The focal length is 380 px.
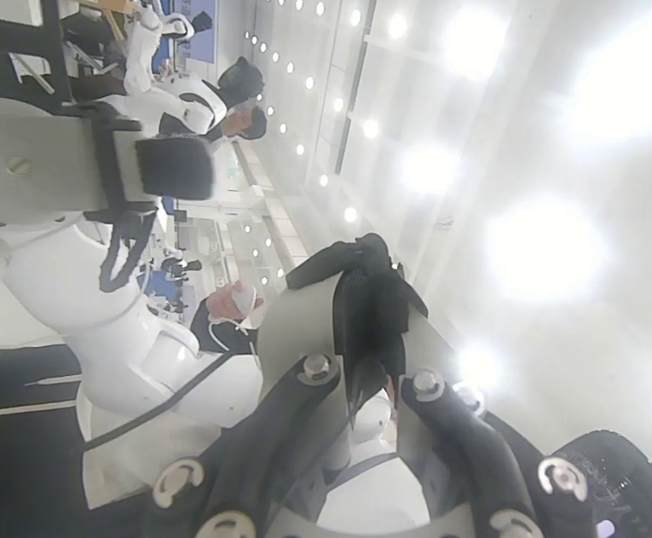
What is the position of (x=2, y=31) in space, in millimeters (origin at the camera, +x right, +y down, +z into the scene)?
(-147, -109, 207)

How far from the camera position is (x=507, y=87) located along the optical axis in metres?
4.185

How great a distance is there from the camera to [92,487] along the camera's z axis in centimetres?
66.6

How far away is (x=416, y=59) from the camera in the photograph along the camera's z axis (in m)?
5.101

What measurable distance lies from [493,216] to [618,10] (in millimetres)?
2210

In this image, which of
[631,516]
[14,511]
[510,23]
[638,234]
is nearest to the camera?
[631,516]

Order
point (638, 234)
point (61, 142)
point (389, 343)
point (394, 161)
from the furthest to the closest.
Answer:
point (394, 161)
point (638, 234)
point (61, 142)
point (389, 343)

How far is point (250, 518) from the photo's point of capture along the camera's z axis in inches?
2.34

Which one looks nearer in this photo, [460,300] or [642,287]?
[642,287]

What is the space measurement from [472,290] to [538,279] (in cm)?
83.6

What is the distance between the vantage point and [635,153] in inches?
126.94

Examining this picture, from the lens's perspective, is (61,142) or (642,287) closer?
(61,142)

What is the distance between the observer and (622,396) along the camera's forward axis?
344.5 cm

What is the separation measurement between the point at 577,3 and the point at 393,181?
282.0 centimetres

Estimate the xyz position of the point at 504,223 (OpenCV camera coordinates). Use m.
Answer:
(2.185, -0.536, 4.302)

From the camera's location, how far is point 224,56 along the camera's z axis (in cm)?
684.0

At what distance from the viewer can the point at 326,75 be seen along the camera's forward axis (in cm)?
641.4

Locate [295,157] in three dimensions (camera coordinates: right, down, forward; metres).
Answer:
(-0.463, -2.015, 7.186)

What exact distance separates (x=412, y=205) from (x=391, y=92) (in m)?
1.665

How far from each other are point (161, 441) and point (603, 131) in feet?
14.516

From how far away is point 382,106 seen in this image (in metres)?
5.622

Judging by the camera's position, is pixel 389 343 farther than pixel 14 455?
No

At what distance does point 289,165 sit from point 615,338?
586.1 centimetres
